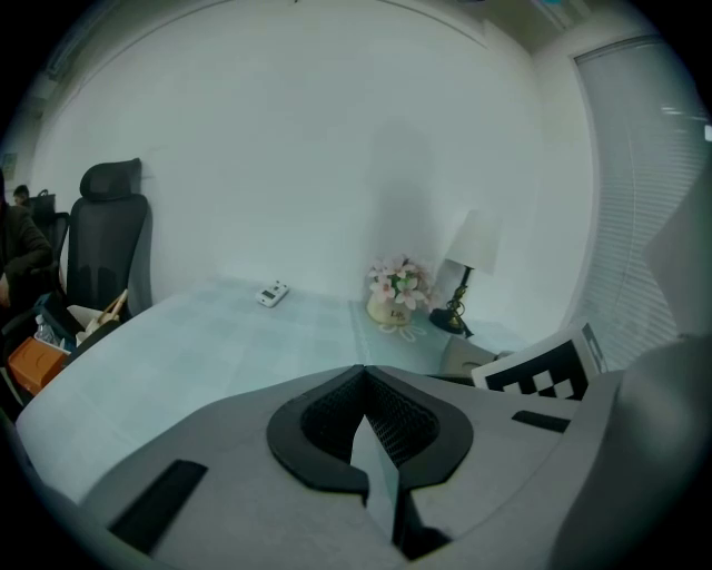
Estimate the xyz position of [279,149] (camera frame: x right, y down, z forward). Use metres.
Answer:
(-0.223, -0.371, 0.364)

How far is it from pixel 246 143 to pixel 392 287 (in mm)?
574

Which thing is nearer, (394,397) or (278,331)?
(394,397)

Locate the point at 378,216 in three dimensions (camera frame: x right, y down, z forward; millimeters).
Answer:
(52, -193, 460)

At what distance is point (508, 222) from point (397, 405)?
789 millimetres

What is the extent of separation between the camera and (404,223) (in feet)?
1.558

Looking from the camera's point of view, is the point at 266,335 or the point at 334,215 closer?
the point at 266,335

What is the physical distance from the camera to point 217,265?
431 mm

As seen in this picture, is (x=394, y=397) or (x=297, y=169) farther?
(x=297, y=169)

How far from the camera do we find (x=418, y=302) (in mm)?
361

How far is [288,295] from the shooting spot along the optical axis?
44.4 centimetres

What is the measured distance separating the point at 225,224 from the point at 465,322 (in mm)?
885

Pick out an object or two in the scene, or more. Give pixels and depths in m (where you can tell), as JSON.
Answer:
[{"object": "lamp", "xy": [478, 239], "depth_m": 0.408}, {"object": "pale table", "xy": [201, 346]}, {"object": "black chair", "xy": [106, 239]}, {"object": "small remote", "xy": [273, 295], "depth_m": 0.384}]

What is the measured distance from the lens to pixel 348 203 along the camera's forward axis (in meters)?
0.437

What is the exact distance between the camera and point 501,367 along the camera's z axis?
70mm

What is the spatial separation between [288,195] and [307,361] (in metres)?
0.416

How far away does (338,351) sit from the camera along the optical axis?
292 millimetres

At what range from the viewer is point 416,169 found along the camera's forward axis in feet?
1.404
